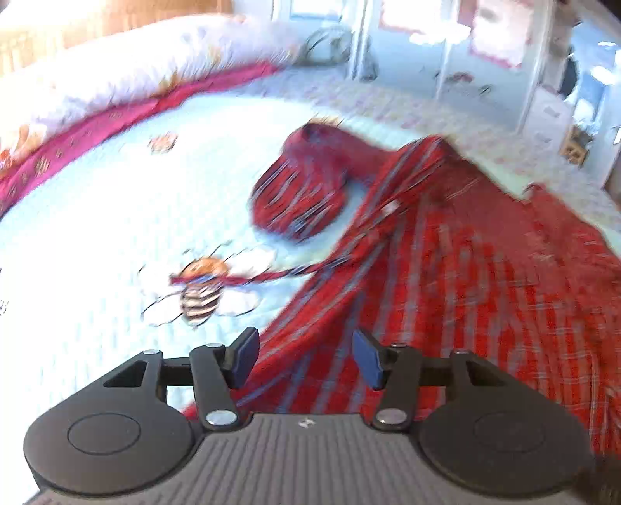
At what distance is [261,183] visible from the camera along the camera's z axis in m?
0.36

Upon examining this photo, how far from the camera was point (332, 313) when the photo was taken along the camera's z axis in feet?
0.75

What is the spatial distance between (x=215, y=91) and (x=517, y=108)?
204.0cm

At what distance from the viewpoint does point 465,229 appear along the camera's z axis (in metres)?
0.34

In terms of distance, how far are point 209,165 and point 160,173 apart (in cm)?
8.2

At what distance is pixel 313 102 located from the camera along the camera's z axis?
2.371 feet

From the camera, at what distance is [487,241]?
1.084 ft

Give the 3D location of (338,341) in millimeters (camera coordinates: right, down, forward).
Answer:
(26, 60, 224)

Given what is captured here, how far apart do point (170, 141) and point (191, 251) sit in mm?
332

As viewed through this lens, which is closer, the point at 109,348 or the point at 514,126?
the point at 109,348

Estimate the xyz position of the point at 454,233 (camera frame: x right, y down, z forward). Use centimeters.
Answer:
(18.6, -4.1, 32.6)

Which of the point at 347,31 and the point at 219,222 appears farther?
the point at 347,31

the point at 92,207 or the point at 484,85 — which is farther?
the point at 484,85

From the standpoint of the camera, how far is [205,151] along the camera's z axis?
0.46m

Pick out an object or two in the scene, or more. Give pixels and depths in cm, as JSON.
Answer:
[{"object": "bed", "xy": [97, 202], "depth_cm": 34.7}]

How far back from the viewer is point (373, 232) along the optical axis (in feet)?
0.93

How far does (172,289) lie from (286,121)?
48.1 cm

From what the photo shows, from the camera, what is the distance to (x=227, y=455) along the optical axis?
4.7cm
